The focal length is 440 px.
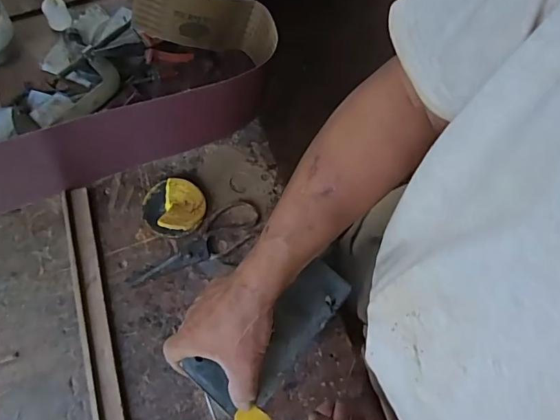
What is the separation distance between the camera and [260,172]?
69.4 cm

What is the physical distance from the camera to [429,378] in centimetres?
33.1

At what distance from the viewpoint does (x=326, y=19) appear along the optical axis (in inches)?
72.44

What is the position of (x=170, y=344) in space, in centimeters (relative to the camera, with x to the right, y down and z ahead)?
(-11.1, 13.4, 44.8)

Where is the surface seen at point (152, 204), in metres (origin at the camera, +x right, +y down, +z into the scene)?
(-0.195, -0.009, 0.663)

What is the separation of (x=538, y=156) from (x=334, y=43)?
1.81 metres

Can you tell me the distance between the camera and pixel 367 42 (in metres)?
1.90

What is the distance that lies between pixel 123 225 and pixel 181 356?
0.27 meters

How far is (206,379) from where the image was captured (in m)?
0.45

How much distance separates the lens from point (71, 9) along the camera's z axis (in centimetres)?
75.2

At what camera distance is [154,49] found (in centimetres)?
70.3

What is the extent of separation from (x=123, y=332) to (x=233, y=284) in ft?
0.92

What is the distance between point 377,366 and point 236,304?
132 millimetres

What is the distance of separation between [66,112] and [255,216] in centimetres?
34.4

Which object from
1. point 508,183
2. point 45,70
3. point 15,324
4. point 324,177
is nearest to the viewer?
point 508,183

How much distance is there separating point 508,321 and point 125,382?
494mm

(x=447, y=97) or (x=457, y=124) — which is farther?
(x=447, y=97)

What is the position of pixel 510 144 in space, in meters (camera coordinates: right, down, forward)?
(0.127, -0.037, 0.249)

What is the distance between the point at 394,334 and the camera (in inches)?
14.04

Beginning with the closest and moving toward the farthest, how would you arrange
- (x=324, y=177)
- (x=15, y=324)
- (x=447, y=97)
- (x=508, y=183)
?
(x=508, y=183) < (x=447, y=97) < (x=324, y=177) < (x=15, y=324)

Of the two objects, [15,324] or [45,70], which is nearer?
[15,324]

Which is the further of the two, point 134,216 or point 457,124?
point 134,216

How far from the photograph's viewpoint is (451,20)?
0.30 m
